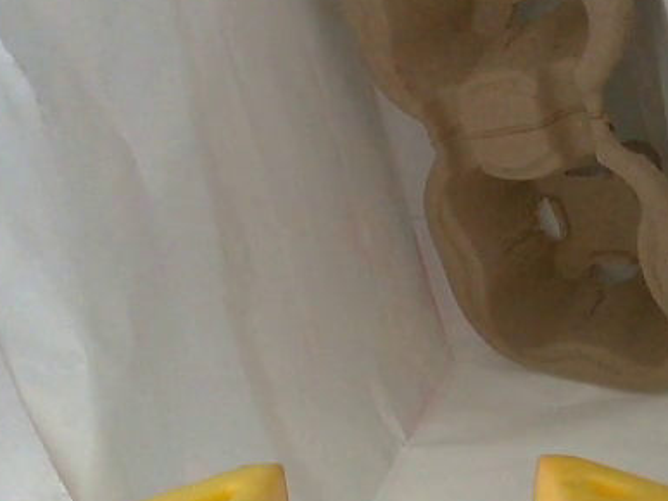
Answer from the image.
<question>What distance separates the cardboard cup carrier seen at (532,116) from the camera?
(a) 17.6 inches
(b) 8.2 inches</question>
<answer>(b)</answer>
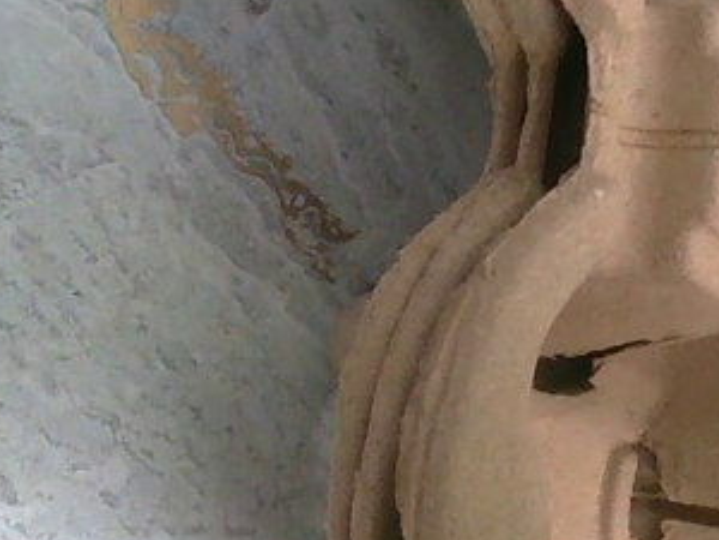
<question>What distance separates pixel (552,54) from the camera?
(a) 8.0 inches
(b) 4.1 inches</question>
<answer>(b)</answer>
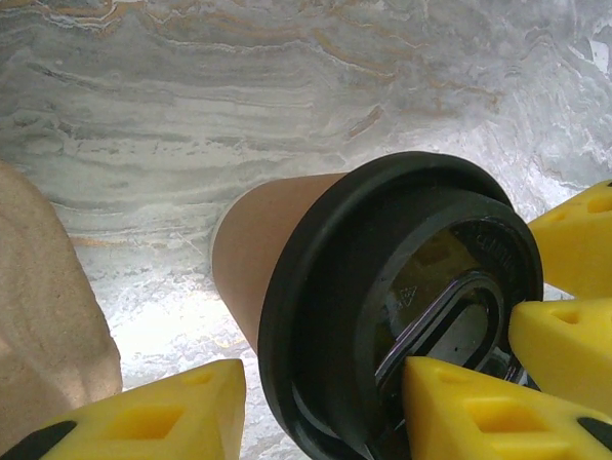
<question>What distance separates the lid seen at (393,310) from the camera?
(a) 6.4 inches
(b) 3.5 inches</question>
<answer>(b)</answer>
